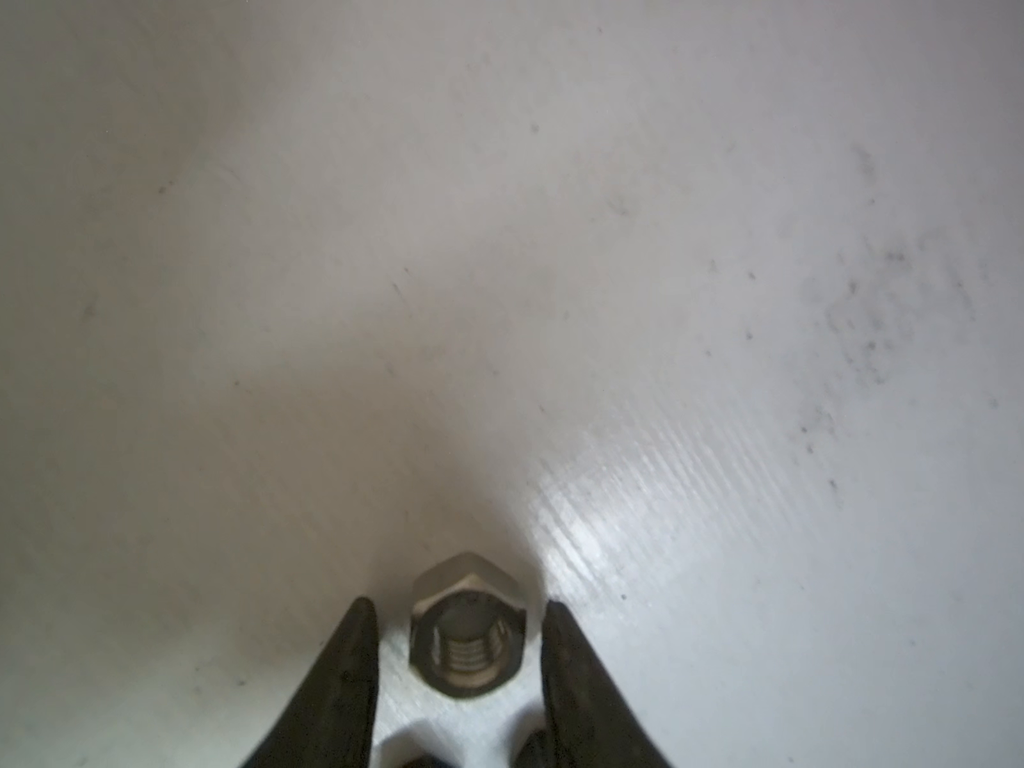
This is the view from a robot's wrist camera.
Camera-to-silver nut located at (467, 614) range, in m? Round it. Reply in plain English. 0.09 m or so.
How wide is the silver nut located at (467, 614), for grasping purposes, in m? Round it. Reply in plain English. I'd say 0.02 m.
